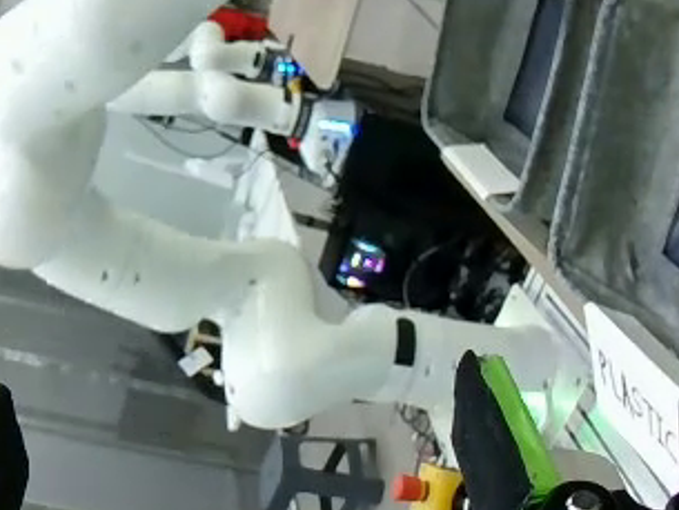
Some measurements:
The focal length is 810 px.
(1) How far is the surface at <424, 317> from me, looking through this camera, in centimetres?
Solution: Around 96.9 centimetres
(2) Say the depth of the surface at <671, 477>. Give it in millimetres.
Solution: Around 488 millimetres
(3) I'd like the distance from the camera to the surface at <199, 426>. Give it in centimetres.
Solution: Around 473.2 centimetres
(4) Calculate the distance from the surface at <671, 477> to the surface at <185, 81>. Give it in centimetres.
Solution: Around 162.7 centimetres
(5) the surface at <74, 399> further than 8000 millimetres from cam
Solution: No
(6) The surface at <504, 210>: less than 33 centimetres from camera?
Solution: No
